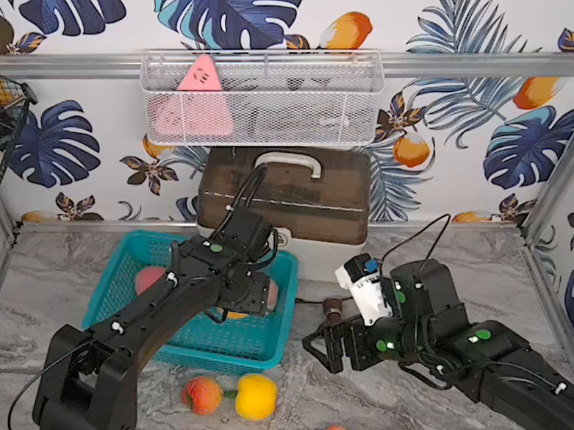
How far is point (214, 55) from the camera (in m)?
0.96
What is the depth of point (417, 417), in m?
0.95
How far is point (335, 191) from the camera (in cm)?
102.9
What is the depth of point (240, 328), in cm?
107.0
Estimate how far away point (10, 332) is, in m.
1.06
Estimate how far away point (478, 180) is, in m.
1.18
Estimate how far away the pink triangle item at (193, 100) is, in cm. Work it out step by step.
Actual size ≈ 11.6 cm
Opposite edges: (193, 64), (193, 137)
Size in pixels = 137 - 64 = 73 px
Focal length ≈ 550 px
Distance = focal length * actual size / size in pixels = 550 * 11.6 / 73 = 87.4 cm
